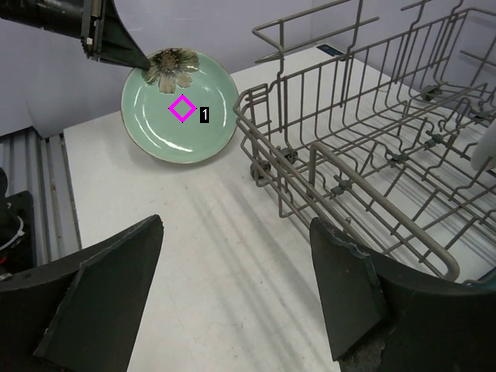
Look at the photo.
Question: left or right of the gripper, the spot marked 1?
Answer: left

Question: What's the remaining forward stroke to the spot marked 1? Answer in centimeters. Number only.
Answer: 37.0

